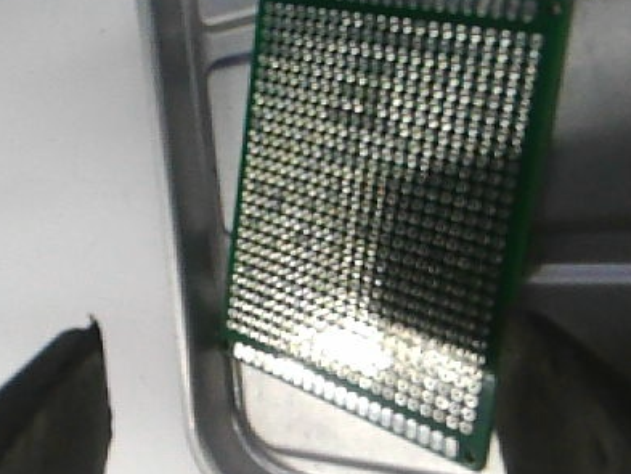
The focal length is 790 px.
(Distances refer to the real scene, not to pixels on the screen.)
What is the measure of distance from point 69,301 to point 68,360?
0.11 m

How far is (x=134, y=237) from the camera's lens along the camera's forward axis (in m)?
0.18

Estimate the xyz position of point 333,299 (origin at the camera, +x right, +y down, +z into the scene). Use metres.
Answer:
(0.003, 0.012, 0.151)

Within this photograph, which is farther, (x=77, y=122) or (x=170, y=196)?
(x=77, y=122)

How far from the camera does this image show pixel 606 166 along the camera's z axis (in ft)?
0.39

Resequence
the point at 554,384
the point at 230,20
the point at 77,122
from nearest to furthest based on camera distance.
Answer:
1. the point at 554,384
2. the point at 230,20
3. the point at 77,122

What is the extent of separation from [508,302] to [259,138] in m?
0.06

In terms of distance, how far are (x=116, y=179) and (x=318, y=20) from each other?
7.0 centimetres

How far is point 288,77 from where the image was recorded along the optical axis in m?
0.15

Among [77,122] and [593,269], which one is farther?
[77,122]

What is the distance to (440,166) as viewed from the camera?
13.4cm

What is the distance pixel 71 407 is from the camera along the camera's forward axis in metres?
0.10

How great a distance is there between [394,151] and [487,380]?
0.135 ft

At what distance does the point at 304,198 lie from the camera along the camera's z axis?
5.92 inches

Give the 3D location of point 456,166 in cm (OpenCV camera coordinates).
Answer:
(2.3, -1.2, 13.2)

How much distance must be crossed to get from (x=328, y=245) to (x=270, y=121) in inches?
1.05

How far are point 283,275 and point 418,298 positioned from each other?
0.03 metres

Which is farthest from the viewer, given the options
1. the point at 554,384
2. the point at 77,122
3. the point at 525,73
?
the point at 77,122

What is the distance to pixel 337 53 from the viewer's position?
5.57 inches

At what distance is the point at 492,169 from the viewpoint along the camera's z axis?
0.421 feet

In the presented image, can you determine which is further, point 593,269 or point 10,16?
point 10,16

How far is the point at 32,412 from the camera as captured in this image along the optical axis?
0.295 feet

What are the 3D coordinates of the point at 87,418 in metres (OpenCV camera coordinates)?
(-0.030, 0.024, 0.106)
